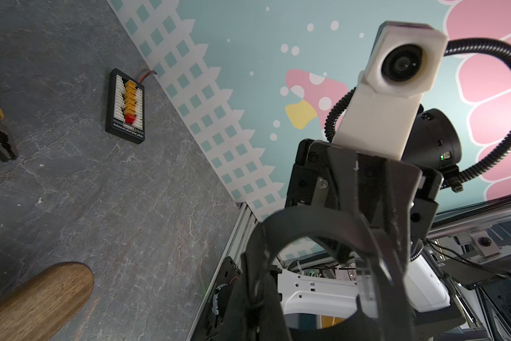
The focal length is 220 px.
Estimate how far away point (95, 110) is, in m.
0.396
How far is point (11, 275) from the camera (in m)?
0.236
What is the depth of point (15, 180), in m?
0.268
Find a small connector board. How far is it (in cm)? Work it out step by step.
Pixel: (125, 102)
Opposite edges: (107, 106), (143, 106)
Size in the image = 143 - 107 = 36 px
Physical size ≈ 7.2 cm
Distance from the camera = focal length × physical size / size in the image = 220 × 7.2 / 36 = 44.0 cm
